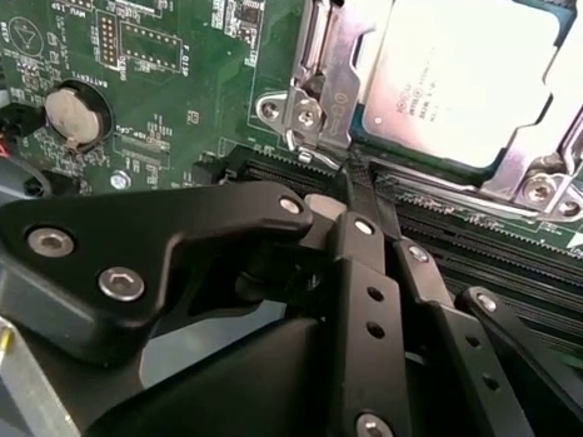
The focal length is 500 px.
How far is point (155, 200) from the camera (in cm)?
9.0
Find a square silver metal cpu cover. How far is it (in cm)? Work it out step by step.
Pixel: (466, 58)
Opposite edges: (381, 50), (549, 100)
Size in pixels = √((549 - 381)² + (100 - 50)²) = 175 px
Real size ≈ 4.4 cm
Depth = focal length × real size / size in pixels = 500 × 4.4 / 175 = 12.6 cm
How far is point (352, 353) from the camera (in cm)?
7.3
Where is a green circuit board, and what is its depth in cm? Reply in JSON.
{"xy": [177, 19], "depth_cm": 14.3}
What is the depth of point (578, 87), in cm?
12.1
